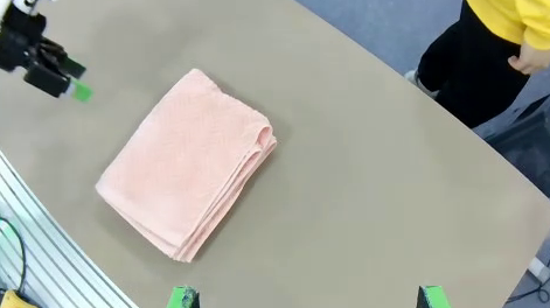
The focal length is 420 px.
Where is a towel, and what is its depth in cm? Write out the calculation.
Position in the image: (176, 177)
Edge pixels: (138, 229), (234, 99)
Size in pixels = √((234 − 138)² + (229 − 99)²) = 162 px
Actual size ≈ 25.0 cm
Distance from the camera = focal length × actual size ÷ size in pixels = 420 × 25.0 ÷ 162 = 64.8 cm
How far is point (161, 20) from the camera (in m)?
0.754
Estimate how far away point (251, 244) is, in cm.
67.4
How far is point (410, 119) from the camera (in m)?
0.706
